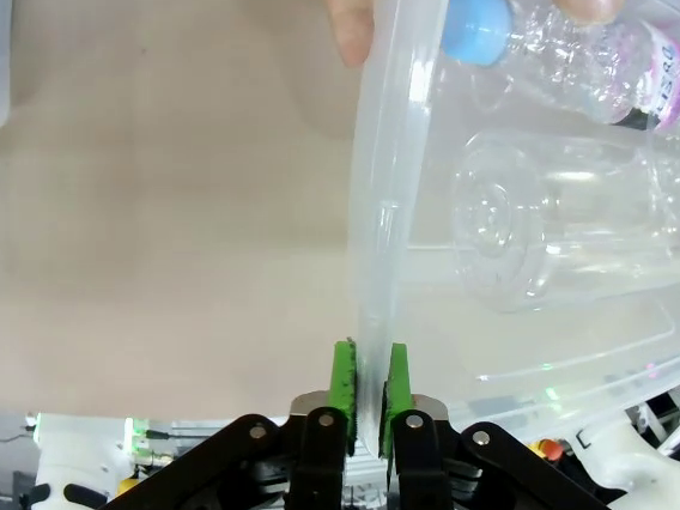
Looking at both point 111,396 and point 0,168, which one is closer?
point 0,168

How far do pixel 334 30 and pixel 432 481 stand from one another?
0.686ft

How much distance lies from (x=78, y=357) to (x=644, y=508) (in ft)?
2.553

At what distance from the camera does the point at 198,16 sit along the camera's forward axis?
0.674ft

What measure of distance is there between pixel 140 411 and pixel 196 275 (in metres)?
0.180

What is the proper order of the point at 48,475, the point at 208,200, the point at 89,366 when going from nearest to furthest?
the point at 208,200 < the point at 89,366 < the point at 48,475

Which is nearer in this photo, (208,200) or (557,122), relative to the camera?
(557,122)

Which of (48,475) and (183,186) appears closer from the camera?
(183,186)

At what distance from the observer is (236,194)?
0.273m

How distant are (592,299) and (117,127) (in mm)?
343

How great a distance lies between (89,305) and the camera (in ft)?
0.966

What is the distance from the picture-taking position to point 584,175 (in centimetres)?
25.4

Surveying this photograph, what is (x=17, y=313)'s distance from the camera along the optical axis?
0.282 metres

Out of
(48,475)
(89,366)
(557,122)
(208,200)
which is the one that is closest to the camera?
(557,122)

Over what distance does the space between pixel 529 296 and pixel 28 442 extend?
2.495 m

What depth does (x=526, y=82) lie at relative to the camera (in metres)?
0.221

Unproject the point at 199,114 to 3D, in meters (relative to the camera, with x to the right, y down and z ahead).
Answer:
(-0.083, -0.083, 0.238)

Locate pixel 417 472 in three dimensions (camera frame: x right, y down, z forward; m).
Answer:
(0.017, 0.048, 0.087)

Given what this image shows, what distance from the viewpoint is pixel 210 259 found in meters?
0.295

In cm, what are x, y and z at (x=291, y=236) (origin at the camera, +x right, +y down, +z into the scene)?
(-3.3, -1.3, 29.8)

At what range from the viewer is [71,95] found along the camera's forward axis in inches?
8.30

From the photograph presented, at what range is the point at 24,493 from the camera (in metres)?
1.983

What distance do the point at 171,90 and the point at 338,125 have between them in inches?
4.05
